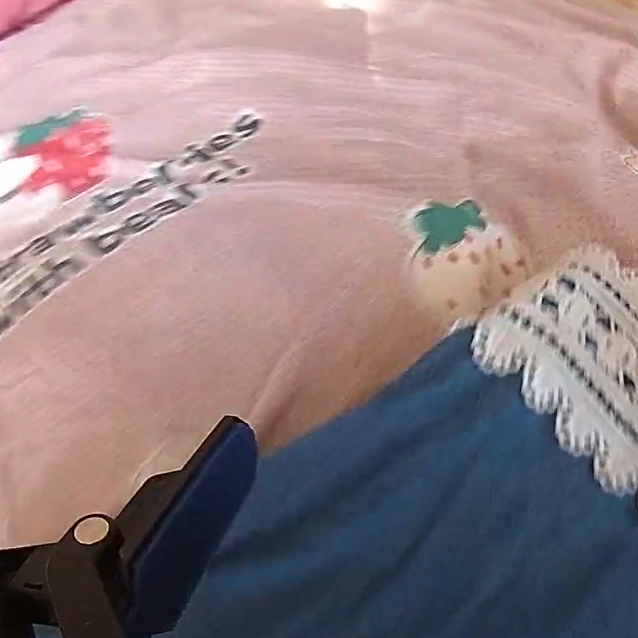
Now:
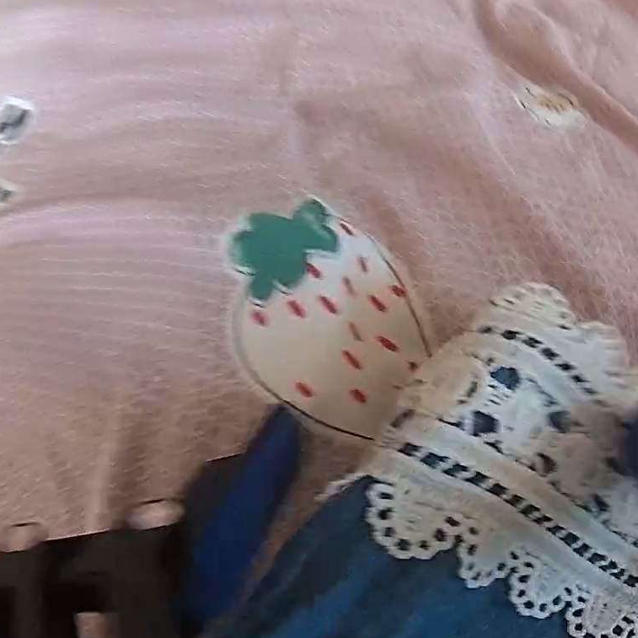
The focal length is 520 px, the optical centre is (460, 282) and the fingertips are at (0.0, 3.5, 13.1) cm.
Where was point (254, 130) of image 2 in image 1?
[434, 156]
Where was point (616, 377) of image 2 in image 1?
out of view
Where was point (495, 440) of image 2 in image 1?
[555, 316]
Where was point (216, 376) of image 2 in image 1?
[393, 290]
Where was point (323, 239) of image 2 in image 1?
[476, 222]
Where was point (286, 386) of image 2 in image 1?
[441, 300]
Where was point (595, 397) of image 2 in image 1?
[630, 315]
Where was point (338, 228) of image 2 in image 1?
[486, 218]
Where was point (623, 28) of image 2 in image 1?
out of view
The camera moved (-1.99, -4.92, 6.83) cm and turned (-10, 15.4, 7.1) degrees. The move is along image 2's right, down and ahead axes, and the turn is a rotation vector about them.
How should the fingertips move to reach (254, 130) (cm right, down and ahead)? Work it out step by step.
Same point in image 1: (434, 156)
Lens distortion: too large to triangulate
Depth by eye ≈ 16.5 cm
Right of the camera ≈ -7.2 cm
Down from the camera ≈ -5.3 cm
From the fingertips = (right, down, depth) − fingertips = (-7.2, -5.3, 16.5) − (0.0, 3.5, 13.1) = (-7.2, -8.8, 3.4) cm
Between the fingers? no
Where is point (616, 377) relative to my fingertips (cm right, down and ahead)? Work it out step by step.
Same point in image 1: out of view, so can't triangulate
Depth by eye ≈ 11.9 cm
Right of the camera ≈ 3.7 cm
Down from the camera ≈ 2.3 cm
From the fingertips = (right, down, depth) − fingertips = (3.7, 2.3, 11.9) − (0.0, 3.5, 13.1) = (3.7, -1.2, -1.2) cm
Between the fingers? maybe
